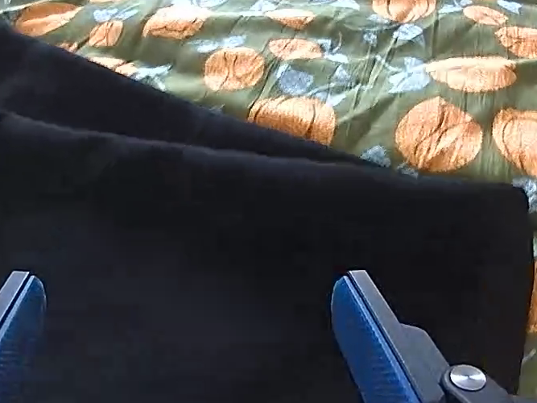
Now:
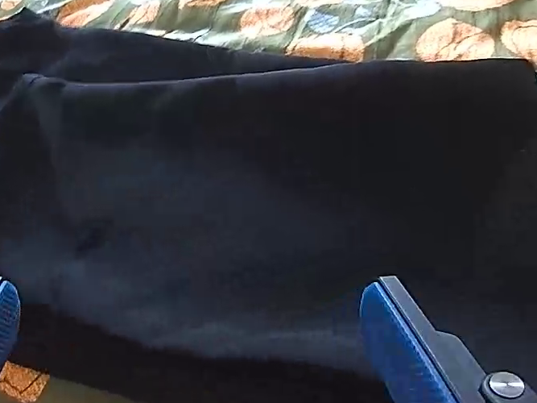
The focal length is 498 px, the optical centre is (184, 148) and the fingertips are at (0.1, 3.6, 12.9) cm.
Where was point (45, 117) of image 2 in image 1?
out of view
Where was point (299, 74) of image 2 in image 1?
[256, 162]
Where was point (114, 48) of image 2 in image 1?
[66, 79]
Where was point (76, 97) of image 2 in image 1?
[14, 135]
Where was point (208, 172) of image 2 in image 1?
[141, 257]
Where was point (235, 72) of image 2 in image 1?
[185, 141]
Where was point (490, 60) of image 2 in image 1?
[474, 178]
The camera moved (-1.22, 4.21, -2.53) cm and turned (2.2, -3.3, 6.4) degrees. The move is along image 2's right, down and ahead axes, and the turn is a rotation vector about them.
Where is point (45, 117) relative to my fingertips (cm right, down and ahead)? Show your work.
Match in image 1: out of view, so can't triangulate
Depth ~ 29.8 cm
Right of the camera ~ -8.6 cm
Down from the camera ~ -1.9 cm
From the fingertips = (right, down, depth) - fingertips = (-8.6, -1.9, 29.8) - (0.1, 3.6, 12.9) = (-8.7, -5.5, 16.9) cm
Between the fingers? no
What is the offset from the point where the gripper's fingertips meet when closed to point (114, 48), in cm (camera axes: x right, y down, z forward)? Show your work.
Match in image 1: (66, 79)
Lens distortion: small
Without the rotation = (66, 79) rotated by (-2.2, 3.3, -6.4) degrees = (91, 111)
Shift in y = 111 - 48 = 63 px
Pixels from centre = 111 - 148 = -37 px
Depth = (focal length * move down - pixels from centre * move ahead) / shift = (498 * 4.21 - (-37) * (-2.53)) / 63 = (2096.58 - 93.61) / 63 = 2002.97 / 63 = 31.8 cm
Right of the camera = (x - centre x) * depth / focal length = (114 - 184) * 31.8 / 498 = -4.5 cm
Down from the camera = (y - centre y) * depth / focal length = (48 - 148) * 31.8 / 498 = -6.4 cm
From the fingertips = (right, down, depth) - fingertips = (-4.5, -6.4, 31.8) - (0.1, 3.6, 12.9) = (-4.6, -10.0, 18.9) cm
Between the fingers? no
